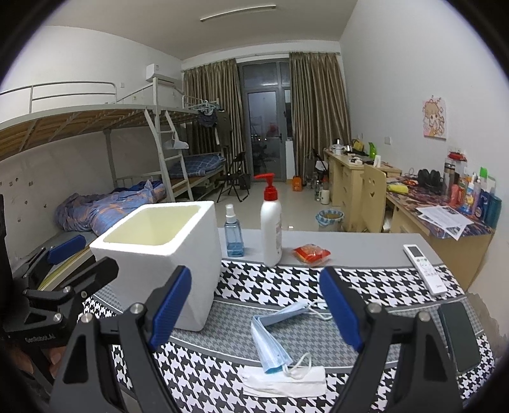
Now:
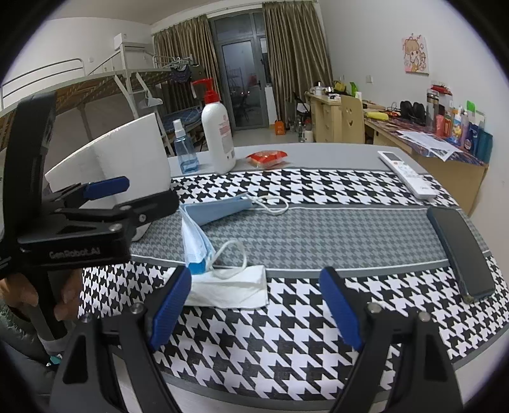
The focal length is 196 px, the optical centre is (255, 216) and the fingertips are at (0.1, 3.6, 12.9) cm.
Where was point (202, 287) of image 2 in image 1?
[280, 385]
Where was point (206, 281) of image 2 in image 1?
[283, 381]
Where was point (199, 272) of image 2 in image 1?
[274, 372]
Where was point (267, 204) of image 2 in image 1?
[318, 309]
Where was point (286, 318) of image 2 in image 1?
[338, 399]
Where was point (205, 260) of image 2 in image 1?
[282, 366]
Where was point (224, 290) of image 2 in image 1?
[296, 386]
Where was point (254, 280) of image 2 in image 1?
[319, 380]
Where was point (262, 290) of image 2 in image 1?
[323, 384]
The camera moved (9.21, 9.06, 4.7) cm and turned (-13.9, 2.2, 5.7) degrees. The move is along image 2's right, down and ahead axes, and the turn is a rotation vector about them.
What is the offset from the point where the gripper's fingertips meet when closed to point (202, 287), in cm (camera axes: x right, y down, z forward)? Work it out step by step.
In image 1: (280, 385)
Lens distortion: too large to triangulate
Depth ≈ 17.1 cm
Right of the camera ≈ -4.9 cm
Down from the camera ≈ 6.8 cm
Offset = (right, down, depth) - fingertips = (-4.9, 6.8, 17.1) - (0.1, 3.6, 12.9) = (-5.0, 3.2, 4.2) cm
Between the fingers? no
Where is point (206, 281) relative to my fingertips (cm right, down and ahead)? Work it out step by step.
In image 1: (283, 381)
Lens distortion: too large to triangulate
Depth ≈ 17.5 cm
Right of the camera ≈ -4.6 cm
Down from the camera ≈ 6.2 cm
Offset = (right, down, depth) - fingertips = (-4.6, 6.2, 17.5) - (0.1, 3.6, 12.9) = (-4.7, 2.6, 4.6) cm
Between the fingers? no
